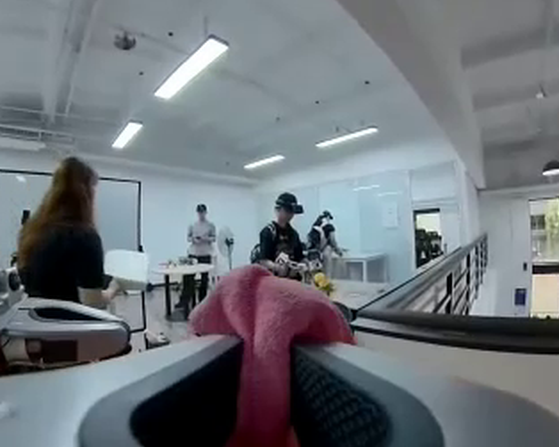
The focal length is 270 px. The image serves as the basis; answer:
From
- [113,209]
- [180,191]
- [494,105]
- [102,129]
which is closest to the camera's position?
[113,209]

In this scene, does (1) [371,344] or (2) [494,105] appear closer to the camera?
(1) [371,344]

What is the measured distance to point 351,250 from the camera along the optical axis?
5491 mm

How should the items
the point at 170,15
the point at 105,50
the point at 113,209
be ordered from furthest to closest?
the point at 105,50, the point at 170,15, the point at 113,209

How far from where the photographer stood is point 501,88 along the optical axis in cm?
351.0

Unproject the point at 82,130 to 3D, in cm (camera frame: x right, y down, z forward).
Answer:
(-384.6, -178.9, 434.6)

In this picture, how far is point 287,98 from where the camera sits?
466.6cm

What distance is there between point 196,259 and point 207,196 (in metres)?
2.17

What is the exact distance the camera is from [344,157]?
5685mm

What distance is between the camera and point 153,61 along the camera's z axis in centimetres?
323.5

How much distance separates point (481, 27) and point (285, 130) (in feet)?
14.33

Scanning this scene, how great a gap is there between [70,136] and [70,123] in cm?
27.9

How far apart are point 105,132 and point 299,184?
4.36 meters

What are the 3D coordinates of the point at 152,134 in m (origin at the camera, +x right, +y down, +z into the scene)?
(-2.793, -1.947, 5.358)

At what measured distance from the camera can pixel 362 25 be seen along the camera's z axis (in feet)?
3.43

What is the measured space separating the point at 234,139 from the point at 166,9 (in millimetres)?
4172

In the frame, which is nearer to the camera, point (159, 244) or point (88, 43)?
point (88, 43)

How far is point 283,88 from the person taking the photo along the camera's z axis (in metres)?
4.29

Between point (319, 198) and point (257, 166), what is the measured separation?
1.75 meters

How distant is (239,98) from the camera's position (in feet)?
15.01

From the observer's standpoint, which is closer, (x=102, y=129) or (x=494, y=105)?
(x=494, y=105)

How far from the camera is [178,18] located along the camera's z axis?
2.50 meters

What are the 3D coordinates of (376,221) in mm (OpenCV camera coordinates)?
(1960, -28, 5273)
